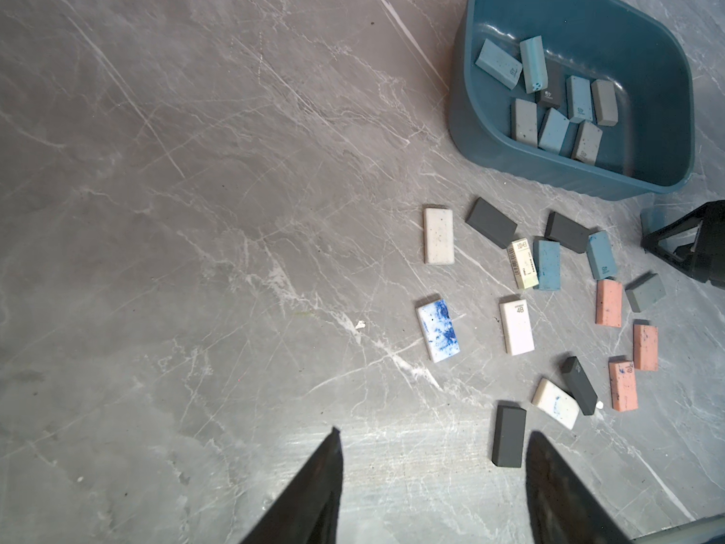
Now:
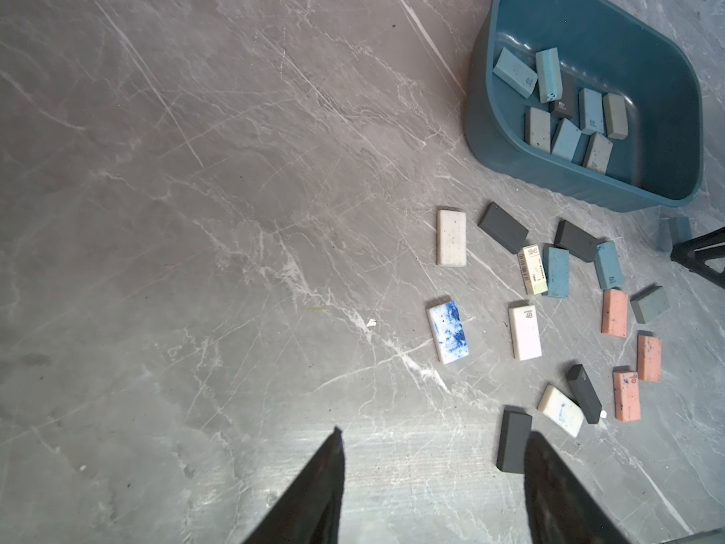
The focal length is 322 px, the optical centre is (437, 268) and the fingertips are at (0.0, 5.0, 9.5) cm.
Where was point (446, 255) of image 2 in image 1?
[433, 253]
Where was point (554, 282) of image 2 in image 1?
[545, 275]
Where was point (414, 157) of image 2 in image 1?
[398, 155]
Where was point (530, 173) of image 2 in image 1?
[515, 166]
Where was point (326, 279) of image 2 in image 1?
[313, 284]
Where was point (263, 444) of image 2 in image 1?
[256, 449]
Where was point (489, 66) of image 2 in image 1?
[467, 60]
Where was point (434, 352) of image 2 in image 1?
[425, 351]
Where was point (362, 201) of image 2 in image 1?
[346, 203]
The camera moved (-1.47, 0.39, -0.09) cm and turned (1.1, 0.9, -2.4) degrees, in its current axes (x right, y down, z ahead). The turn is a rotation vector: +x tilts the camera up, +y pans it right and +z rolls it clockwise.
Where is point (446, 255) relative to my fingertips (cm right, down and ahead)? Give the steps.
Match in image 1: (433, 253)
Lens distortion: small
Corrected for the turn = (433, 253) rotated by (-1.1, -0.9, 2.4) degrees = (428, 259)
Disparity in x = 428 - 446 = -18 px
Pixels from centre = 428 - 437 = -9 px
Depth = (focal length * move right - pixels from centre * move ahead) / disparity = (322 * (-1.47) - (-9) * (-0.09)) / (-18) = (-473.34 - 0.81) / (-18) = -474.15 / (-18) = 26.3 cm
Right of the camera = (x - centre x) * depth / focal length = (446 - 437) * 26.3 / 322 = 0.7 cm
Down from the camera = (y - centre y) * depth / focal length = (255 - 268) * 26.3 / 322 = -1.1 cm
From the fingertips = (right, down, depth) - fingertips = (0.7, -1.1, 26.3) - (0.0, 5.0, 9.5) = (0.7, -6.1, 16.8) cm
Would closing now pinch that exact spot? no
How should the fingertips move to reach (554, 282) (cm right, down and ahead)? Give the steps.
Match in image 1: (545, 275)
Lens distortion: small
Corrected for the turn = (545, 275) rotated by (-1.1, -0.9, 2.4) degrees = (539, 286)
Disparity in x = 539 - 554 = -15 px
Pixels from centre = 539 - 437 = 102 px
Depth = (focal length * move right - pixels from centre * move ahead) / disparity = (322 * (-1.47) - 102 * (-0.09)) / (-15) = (-473.34 - (-9.18)) / (-15) = -464.16 / (-15) = 30.9 cm
Right of the camera: about 11.3 cm
Down from the camera: about 1.2 cm
From the fingertips = (right, down, depth) - fingertips = (11.3, 1.2, 30.9) - (0.0, 5.0, 9.5) = (11.3, -3.8, 21.4) cm
Would closing now pinch that exact spot? no
